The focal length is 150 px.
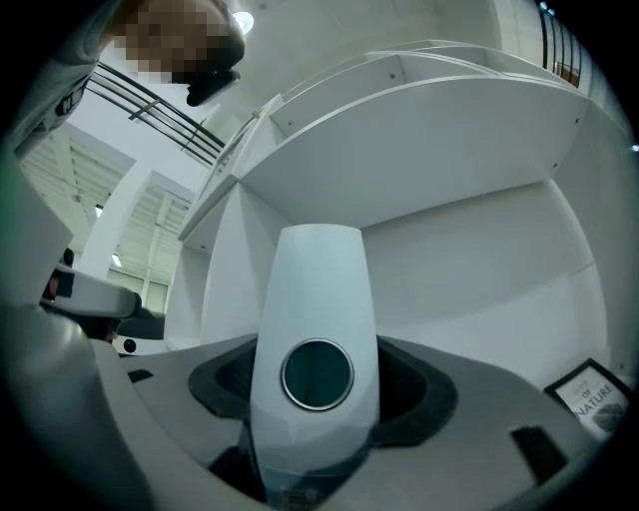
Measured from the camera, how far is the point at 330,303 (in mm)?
95

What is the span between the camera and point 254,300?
7.24 inches

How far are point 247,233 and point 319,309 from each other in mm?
162

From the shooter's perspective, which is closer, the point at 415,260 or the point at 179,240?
the point at 415,260

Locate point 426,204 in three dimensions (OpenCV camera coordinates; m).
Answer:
(0.218, -0.113, 0.258)

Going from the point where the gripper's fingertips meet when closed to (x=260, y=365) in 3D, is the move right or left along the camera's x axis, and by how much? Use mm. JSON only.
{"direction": "left", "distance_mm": 34}

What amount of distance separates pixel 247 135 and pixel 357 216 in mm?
316

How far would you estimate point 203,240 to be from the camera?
30.6 cm

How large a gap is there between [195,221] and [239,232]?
7.33 inches

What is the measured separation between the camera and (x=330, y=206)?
268mm

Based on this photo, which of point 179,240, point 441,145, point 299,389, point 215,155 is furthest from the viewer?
point 215,155

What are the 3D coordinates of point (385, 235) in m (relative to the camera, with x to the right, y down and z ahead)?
(0.147, -0.054, 0.315)

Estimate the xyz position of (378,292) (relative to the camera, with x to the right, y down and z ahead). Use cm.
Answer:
(11.9, 6.7, 28.8)

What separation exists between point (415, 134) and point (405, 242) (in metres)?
0.202

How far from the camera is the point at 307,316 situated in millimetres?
92

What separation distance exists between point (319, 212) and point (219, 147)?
2.814 m

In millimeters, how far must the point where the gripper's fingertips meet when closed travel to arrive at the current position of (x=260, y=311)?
109

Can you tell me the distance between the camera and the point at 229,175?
19.1cm

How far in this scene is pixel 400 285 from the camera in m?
0.270

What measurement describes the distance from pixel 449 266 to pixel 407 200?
149 mm

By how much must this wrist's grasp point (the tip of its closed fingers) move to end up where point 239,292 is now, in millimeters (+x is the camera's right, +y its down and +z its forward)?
(-90, -13, 61)

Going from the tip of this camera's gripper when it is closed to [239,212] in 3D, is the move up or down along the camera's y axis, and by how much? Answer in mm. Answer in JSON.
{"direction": "up", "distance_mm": 120}

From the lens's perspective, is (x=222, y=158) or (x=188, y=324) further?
(x=222, y=158)

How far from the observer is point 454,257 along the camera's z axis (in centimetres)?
22.8

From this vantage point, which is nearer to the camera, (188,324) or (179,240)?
(188,324)

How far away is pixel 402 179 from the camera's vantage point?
0.684 feet

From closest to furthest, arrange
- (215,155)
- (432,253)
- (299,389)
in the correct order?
(299,389) < (432,253) < (215,155)
